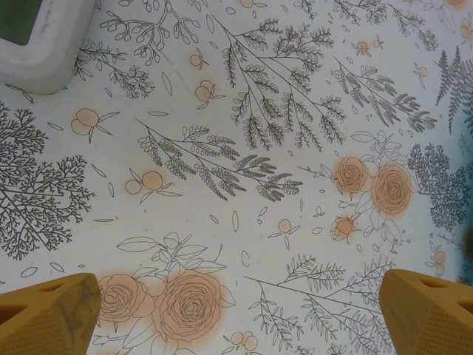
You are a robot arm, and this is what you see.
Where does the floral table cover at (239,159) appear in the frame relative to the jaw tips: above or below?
Above

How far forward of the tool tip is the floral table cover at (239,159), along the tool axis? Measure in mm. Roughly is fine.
Roughly 102 mm

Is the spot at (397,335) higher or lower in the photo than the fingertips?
Lower

